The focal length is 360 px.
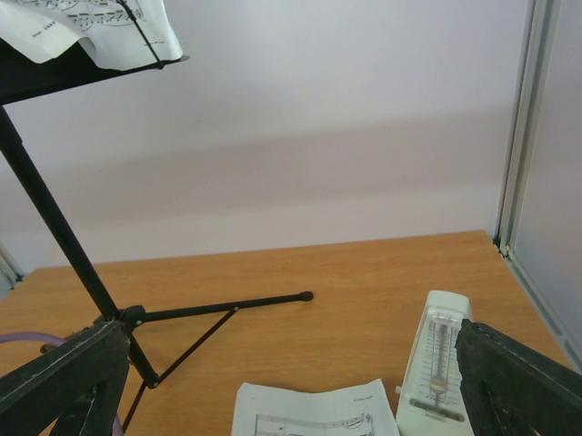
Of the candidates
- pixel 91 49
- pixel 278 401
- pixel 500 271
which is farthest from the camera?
pixel 500 271

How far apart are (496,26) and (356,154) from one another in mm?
295

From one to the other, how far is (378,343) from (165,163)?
0.527 metres

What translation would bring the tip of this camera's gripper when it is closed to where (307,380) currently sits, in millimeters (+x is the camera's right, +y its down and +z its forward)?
(28, 209, 429)

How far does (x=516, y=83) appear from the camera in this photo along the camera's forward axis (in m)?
0.592

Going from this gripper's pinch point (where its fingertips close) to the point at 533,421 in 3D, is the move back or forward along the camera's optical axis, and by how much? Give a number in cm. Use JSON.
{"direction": "back", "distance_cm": 3.0}

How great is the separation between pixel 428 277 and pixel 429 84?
1.128 feet

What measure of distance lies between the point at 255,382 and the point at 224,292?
0.231 m

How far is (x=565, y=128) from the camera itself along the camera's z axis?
0.516 metres

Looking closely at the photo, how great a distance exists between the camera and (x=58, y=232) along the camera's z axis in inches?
14.99

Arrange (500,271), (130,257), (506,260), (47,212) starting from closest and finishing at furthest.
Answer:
(47,212) < (500,271) < (506,260) < (130,257)

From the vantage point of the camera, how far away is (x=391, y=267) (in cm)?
69.8

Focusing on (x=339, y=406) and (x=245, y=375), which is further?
(x=245, y=375)

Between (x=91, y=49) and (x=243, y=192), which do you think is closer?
(x=91, y=49)

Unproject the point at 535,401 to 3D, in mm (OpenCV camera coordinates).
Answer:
(45, 34, 65)

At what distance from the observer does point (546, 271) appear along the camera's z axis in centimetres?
60.5

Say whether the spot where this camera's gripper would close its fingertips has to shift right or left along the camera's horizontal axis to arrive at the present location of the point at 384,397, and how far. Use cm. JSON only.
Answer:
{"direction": "right", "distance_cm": 12.2}

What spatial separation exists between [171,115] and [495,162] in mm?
617

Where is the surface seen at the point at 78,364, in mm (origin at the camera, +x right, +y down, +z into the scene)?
(-44, 31, 74)

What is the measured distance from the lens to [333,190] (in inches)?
28.72

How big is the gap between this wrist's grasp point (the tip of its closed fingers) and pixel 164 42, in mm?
382

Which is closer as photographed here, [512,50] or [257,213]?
[512,50]

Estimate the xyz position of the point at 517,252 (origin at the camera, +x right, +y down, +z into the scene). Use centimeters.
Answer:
(45.8, 7.5, 70.8)

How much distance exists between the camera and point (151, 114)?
0.679 meters

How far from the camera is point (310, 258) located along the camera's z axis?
2.516 feet

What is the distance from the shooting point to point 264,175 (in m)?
0.725

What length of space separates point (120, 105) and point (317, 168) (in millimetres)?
396
